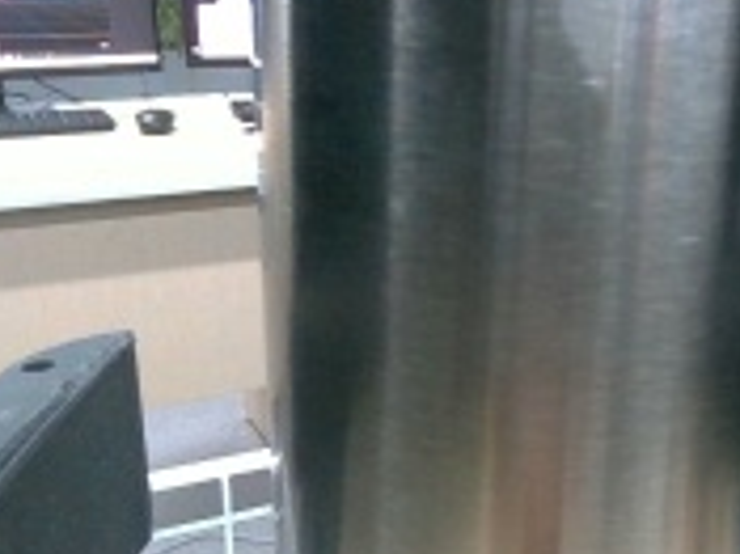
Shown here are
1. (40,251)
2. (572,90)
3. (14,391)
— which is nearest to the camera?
(572,90)

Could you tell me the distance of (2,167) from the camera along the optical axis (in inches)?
51.44

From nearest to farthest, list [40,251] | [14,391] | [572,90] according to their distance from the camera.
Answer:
[572,90] < [14,391] < [40,251]

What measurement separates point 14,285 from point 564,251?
4.517 ft

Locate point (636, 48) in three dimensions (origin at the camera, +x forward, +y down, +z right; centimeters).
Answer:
(6.3, -1.6, 1.9)

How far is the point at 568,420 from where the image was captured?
0.071m

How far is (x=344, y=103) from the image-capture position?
7.1 cm

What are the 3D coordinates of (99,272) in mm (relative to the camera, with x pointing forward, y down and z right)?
(1379, -5, -392)

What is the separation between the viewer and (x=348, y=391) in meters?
0.077

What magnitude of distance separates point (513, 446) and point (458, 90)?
0.028 m

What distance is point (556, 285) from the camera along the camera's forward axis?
0.222 feet

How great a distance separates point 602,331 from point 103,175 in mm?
1308

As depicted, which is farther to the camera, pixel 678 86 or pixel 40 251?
pixel 40 251

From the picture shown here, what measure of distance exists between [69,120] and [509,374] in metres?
1.517

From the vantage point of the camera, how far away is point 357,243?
0.073 meters

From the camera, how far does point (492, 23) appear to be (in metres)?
0.063

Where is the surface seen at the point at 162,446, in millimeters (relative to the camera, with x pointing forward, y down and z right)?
(1944, 354, -428)

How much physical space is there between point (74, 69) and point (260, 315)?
21.86 inches

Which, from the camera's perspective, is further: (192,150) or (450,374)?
(192,150)

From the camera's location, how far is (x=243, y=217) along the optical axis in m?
1.430

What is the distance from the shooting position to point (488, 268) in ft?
0.224

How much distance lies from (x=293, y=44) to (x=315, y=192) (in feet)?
0.038
